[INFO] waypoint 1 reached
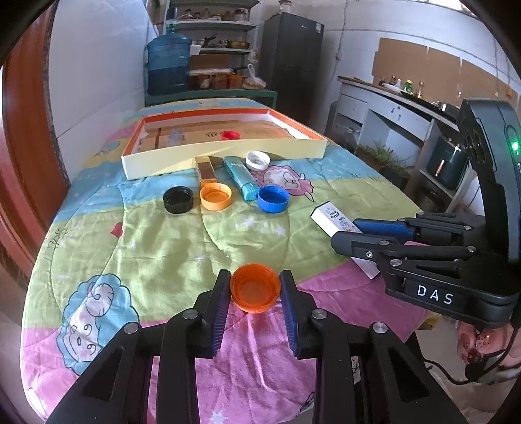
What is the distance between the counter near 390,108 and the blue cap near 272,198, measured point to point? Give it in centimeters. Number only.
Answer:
131.5
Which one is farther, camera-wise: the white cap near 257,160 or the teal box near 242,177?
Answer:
white cap
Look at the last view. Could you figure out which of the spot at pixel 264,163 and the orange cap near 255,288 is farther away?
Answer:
spot at pixel 264,163
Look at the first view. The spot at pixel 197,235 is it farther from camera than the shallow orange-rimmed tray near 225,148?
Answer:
No.
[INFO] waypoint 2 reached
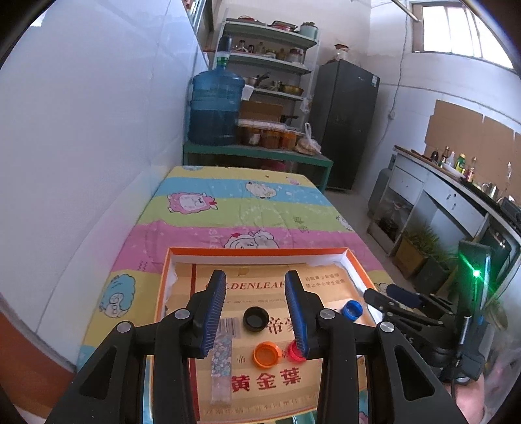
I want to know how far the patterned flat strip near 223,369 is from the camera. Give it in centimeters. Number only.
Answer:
15.6
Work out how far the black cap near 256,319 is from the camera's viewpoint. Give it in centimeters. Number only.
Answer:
22.2
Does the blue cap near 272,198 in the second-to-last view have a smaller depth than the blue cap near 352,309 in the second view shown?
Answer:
Yes.
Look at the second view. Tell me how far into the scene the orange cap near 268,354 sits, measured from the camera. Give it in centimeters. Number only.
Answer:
19.0
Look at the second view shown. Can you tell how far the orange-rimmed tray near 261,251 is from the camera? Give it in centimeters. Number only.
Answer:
30.4
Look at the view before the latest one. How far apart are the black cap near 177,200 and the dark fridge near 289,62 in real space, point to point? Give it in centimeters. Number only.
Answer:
232.3
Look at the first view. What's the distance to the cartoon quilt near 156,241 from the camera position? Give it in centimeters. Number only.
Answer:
15.1
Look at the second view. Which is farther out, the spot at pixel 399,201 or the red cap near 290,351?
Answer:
spot at pixel 399,201
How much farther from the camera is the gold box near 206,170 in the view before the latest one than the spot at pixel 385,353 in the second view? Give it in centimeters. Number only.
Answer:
16.1
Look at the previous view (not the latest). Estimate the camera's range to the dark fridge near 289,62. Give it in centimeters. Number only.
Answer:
165.7
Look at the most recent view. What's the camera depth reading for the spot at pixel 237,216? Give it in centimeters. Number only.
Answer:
43.2
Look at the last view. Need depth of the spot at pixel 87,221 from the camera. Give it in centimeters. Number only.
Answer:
19.0
